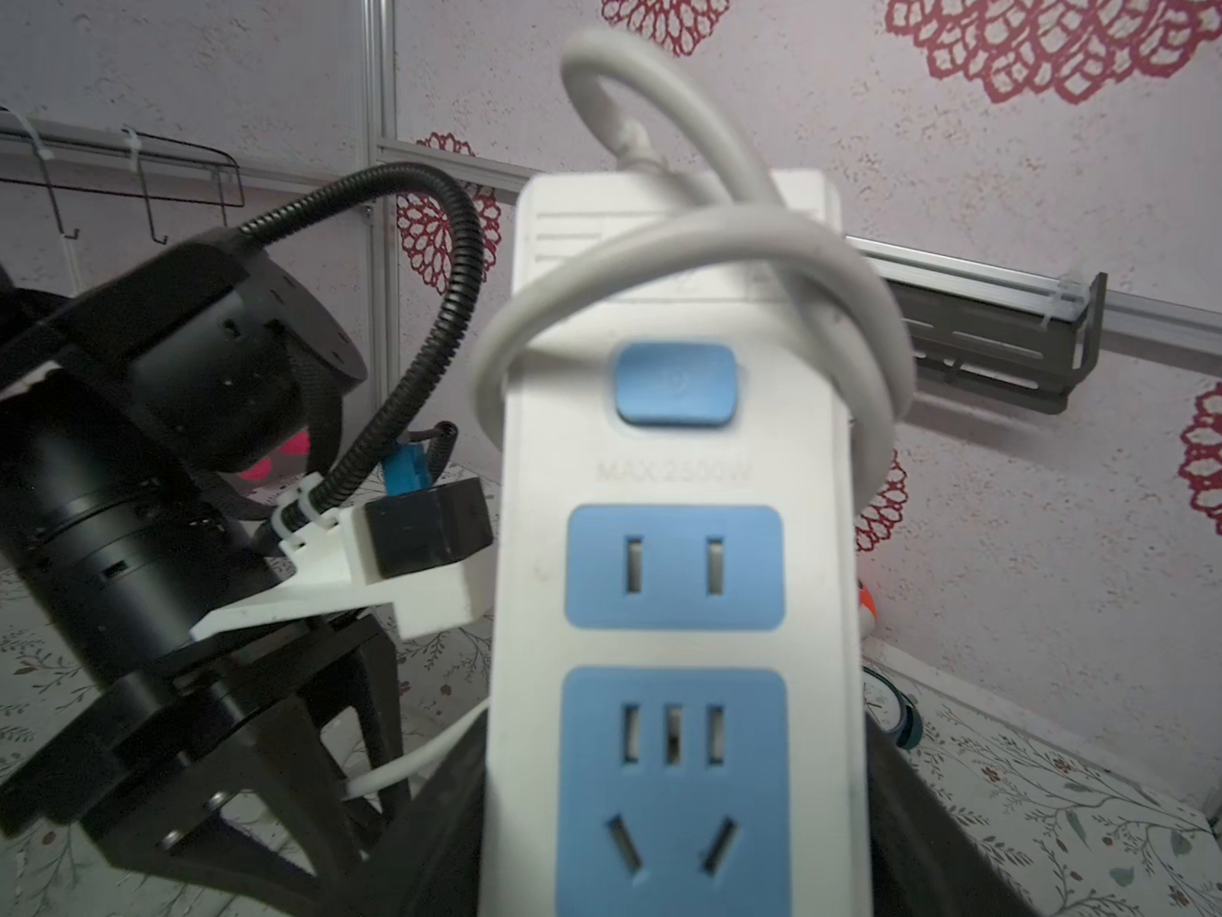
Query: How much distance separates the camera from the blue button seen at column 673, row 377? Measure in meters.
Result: 0.076
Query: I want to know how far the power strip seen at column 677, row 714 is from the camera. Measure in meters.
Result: 0.071
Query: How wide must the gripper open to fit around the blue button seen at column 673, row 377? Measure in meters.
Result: 0.012
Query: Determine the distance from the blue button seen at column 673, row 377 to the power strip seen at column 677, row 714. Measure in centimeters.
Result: 4.5
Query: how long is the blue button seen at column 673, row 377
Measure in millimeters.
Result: 18
